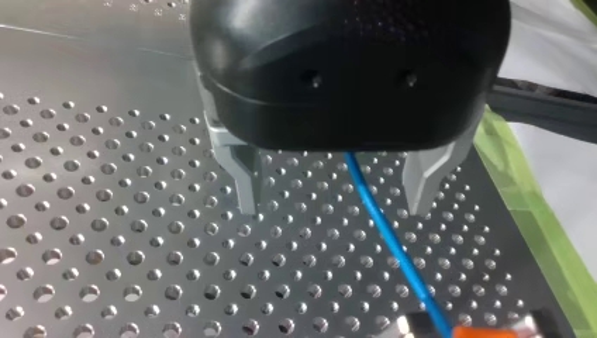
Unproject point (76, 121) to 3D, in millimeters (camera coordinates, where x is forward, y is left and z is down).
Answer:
(274, 145, -39)

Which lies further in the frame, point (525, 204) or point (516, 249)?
point (525, 204)

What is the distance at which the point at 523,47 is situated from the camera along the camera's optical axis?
1.876 ft

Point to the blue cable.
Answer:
[380,226]

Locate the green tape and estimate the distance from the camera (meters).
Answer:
[528,204], 0.366 meters

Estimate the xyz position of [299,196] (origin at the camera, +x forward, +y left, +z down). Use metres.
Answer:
(0.293, 0.003, 0.010)

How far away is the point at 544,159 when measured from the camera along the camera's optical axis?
0.410 meters

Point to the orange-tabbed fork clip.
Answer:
(486, 330)

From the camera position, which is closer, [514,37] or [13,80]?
[13,80]

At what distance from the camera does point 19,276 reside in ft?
0.686

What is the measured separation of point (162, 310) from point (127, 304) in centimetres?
1.7

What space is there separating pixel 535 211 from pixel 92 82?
1.186 ft

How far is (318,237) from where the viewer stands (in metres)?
0.277

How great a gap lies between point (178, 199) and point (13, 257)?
0.089 metres

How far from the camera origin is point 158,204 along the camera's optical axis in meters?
0.256

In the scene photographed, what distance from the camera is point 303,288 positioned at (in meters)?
0.252

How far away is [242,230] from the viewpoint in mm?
266

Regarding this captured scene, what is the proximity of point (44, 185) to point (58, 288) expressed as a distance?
64 mm

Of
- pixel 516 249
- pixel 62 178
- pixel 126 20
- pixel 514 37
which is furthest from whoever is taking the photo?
pixel 514 37

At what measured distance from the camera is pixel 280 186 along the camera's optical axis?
0.964ft
